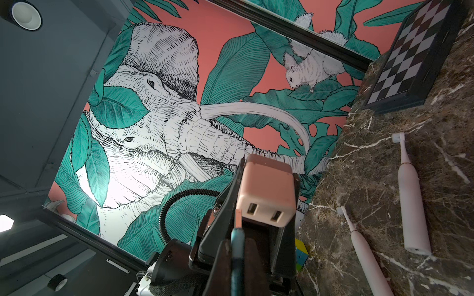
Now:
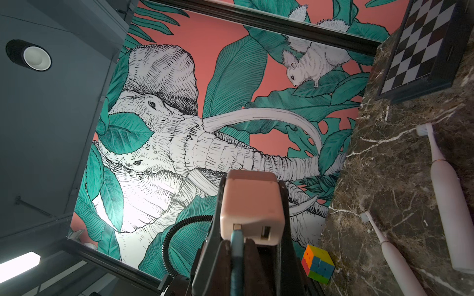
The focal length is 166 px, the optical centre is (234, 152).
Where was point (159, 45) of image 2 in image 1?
[165, 25]
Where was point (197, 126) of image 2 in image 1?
[194, 111]
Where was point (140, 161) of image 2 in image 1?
[132, 138]
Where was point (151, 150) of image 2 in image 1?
[145, 129]
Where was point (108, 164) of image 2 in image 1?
[98, 137]
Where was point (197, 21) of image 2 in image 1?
[206, 9]
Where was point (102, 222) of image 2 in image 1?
[83, 194]
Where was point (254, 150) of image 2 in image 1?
[246, 143]
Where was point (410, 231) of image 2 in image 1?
[376, 223]
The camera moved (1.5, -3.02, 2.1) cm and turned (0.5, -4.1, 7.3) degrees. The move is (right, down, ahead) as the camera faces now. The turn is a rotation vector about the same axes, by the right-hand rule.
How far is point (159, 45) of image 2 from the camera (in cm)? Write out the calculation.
Match in image 1: (165, 25)
Lens distortion: small, but non-square pixels can throw off triangulation
Estimated depth ~ 65.8 cm
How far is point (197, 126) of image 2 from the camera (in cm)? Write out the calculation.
Match in image 1: (194, 111)
Lens distortion: small
Corrected for the turn = (194, 111) rotated by (-0.5, 4.1, -7.3) degrees = (202, 118)
Parallax in y = 118 - 126 = -8 px, too small to triangulate
Estimated depth ~ 63.4 cm
